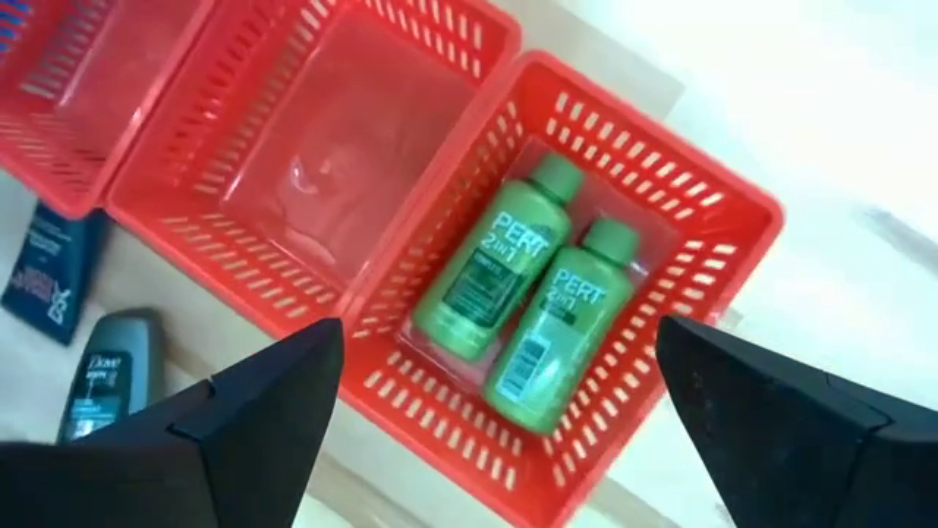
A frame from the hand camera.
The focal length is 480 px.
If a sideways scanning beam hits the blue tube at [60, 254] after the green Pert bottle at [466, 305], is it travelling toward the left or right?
left
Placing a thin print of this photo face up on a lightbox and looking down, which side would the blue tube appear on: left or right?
left
